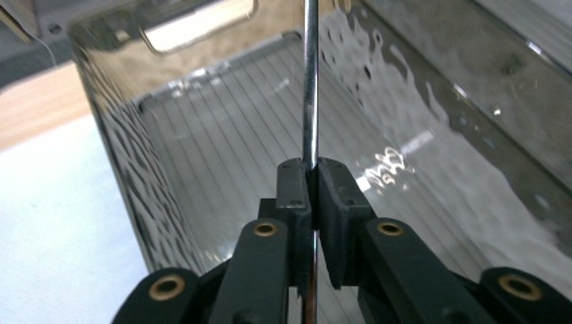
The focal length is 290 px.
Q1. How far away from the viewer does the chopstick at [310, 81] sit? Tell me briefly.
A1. About 3.9 in from the camera.

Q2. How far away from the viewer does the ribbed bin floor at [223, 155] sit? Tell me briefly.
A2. About 8.2 in from the camera.

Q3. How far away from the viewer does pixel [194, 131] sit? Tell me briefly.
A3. About 8.6 in from the camera.

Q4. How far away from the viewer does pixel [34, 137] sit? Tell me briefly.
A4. About 9.8 in from the camera.

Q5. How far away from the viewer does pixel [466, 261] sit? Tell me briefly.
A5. About 6.8 in from the camera.

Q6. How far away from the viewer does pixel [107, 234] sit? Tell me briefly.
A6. About 7.4 in from the camera.

